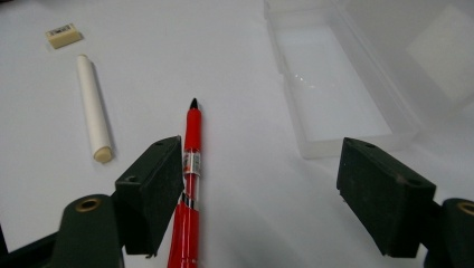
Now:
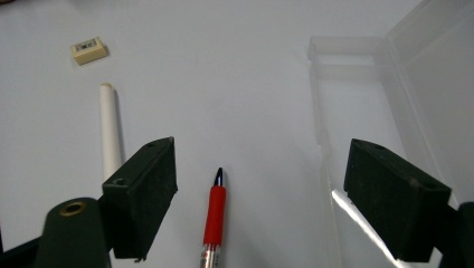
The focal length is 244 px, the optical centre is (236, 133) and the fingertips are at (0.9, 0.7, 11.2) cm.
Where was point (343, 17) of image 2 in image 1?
out of view
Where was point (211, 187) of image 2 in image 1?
[188, 111]
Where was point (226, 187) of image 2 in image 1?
[201, 111]
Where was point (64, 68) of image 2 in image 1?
[40, 53]
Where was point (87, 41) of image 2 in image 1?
[61, 27]
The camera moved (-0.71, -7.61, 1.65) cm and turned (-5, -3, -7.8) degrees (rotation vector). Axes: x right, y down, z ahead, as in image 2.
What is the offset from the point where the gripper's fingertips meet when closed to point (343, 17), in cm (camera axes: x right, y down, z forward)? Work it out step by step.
In image 1: out of view, so can't triangulate
Depth ≈ 29.3 cm
Right of the camera ≈ 13.0 cm
Down from the camera ≈ -14.2 cm
Offset = (right, down, depth) − fingertips = (13.0, -14.2, 29.3) − (0.9, 0.7, 11.2) = (12.1, -14.9, 18.1) cm
Would the fingertips close on that exact spot? no
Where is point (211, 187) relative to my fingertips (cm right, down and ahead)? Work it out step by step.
In image 1: (188, 111)
Lens distortion: small
Without the rotation = (188, 111) rotated by (5, 3, 7.8) degrees = (205, 84)
Shift in y = 84 − 187 = -103 px
Pixels from centre = 84 − 133 = -49 px
Depth = (focal length × move down − pixels from centre × move ahead) / shift = (244 × (-7.61) − (-49) × 1.65) / (-103) = (-1856.84 − (-80.85)) / (-103) = -1775.99 / (-103) = 17.2 cm
Right of the camera = (x − centre x) × depth / focal length = (211 − 236) × 17.2 / 244 = -1.8 cm
Down from the camera = (y − centre y) × depth / focal length = (187 − 133) × 17.2 / 244 = 3.8 cm
Offset = (right, down, depth) − fingertips = (-1.8, 3.8, 17.2) − (0.9, 0.7, 11.2) = (-2.7, 3.1, 6.0) cm
Would the fingertips close on that exact spot? no
